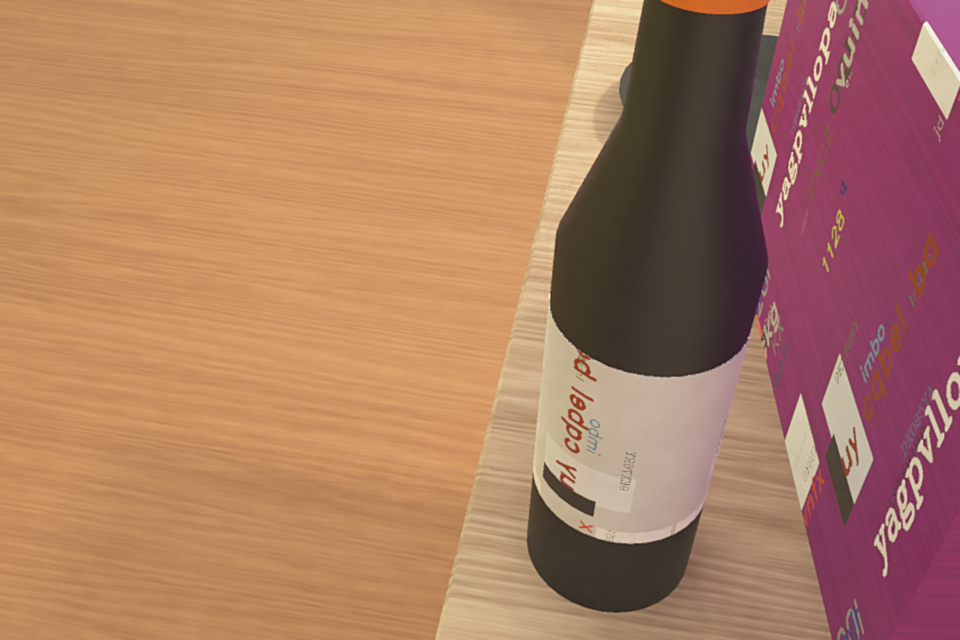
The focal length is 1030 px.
distance camera to the point at column 334, row 530 (inches) ... 49
the point at column 637, row 418 depth estimate (inches) ... 12
viewer distance to the point at column 694, row 514 (inches) ... 13
depth reading for the point at column 699, row 328 (inches) ... 11
the point at column 144, row 433–the point at column 694, row 514 distance (inches) ... 45
